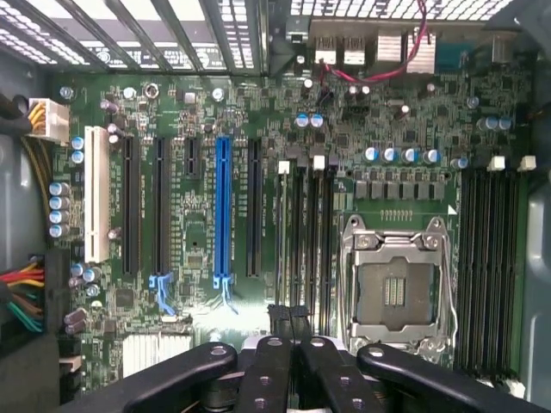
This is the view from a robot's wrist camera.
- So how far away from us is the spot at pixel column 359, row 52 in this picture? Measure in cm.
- About 21 centimeters from the camera.
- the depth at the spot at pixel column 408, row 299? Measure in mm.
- That's 228 millimeters.
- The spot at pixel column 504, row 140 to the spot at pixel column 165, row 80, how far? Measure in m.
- Roughly 0.23 meters.
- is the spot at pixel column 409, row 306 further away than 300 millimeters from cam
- No
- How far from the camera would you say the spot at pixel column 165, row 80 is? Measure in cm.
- It's 22 centimeters away.
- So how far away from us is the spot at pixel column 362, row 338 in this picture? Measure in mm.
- About 226 millimeters from the camera.
